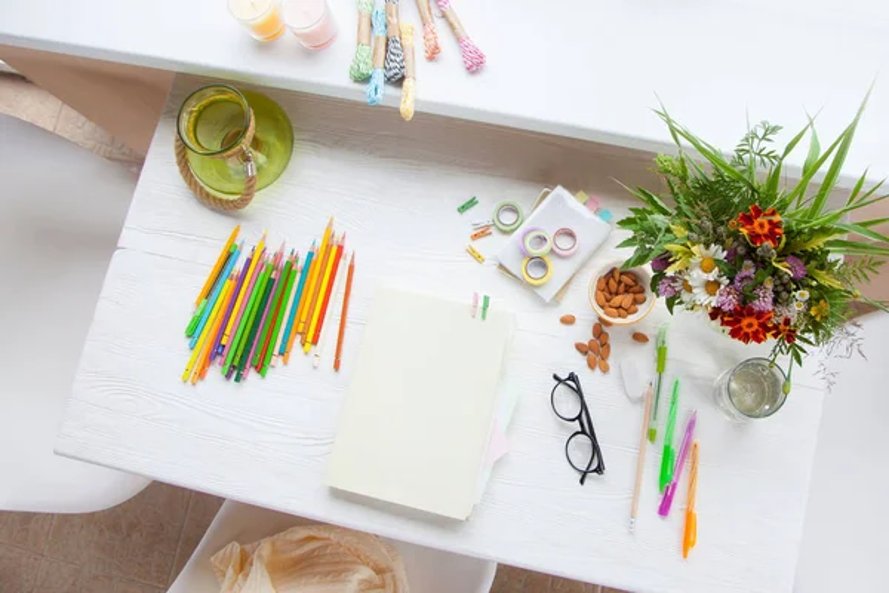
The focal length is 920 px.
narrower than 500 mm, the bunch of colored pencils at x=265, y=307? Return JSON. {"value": true}
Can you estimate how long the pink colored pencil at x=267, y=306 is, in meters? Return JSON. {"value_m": 0.191}
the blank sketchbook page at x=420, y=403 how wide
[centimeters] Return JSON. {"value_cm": 18.8}
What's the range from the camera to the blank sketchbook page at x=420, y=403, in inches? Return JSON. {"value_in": 47.4}
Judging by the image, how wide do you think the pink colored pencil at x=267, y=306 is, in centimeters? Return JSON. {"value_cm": 0.6}
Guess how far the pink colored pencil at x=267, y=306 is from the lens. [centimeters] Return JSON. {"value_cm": 123.7}
